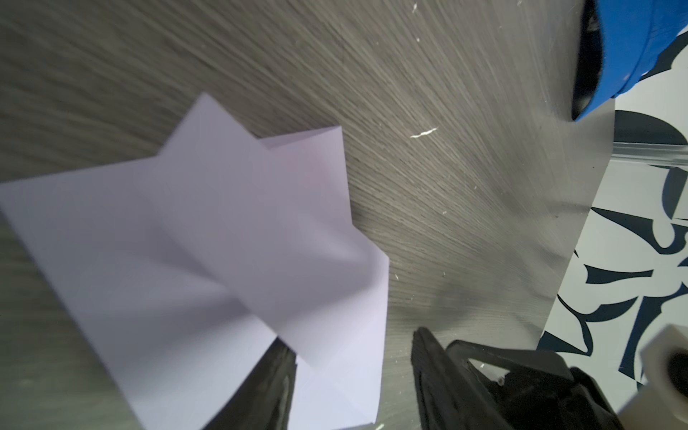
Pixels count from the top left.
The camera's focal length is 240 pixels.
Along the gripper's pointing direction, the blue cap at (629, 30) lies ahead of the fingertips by 9.2 in.
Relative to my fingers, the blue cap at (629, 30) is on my right.
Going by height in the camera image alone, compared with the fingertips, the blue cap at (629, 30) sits higher.
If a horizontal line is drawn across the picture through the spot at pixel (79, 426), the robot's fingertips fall above it.
